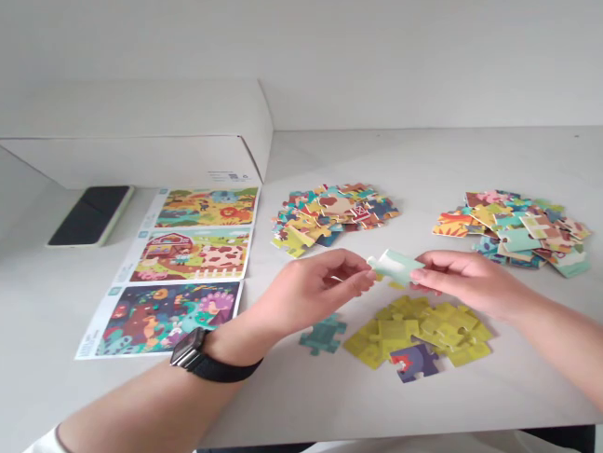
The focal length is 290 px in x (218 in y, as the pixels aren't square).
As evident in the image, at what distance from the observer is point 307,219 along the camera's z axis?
46.5cm

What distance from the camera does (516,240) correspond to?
381 mm

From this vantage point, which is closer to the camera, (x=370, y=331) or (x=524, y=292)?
(x=524, y=292)

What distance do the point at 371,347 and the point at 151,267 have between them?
13.85 inches

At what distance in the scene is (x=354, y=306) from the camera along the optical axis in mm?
371

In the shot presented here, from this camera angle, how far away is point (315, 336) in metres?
0.350

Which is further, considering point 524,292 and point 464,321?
point 464,321

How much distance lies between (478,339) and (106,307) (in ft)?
1.606

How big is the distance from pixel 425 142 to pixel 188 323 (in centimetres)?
62.3

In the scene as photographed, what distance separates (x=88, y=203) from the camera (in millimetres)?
640

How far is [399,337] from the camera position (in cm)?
32.3

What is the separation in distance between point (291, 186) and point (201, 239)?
0.195 m

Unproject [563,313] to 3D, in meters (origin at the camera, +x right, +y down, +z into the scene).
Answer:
(0.249, 0.108, 0.226)

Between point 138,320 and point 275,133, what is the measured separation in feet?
1.804

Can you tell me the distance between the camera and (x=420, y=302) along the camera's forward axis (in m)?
0.354

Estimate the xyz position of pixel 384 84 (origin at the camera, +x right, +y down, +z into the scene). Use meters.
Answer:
(0.181, -0.396, 0.648)

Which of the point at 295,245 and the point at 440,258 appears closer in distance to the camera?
the point at 440,258

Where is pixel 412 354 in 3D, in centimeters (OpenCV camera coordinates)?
(12.9, 19.8, 30.6)

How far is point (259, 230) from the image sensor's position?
0.498 m

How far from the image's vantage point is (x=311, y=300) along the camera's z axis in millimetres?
271

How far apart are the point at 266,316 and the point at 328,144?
0.523m
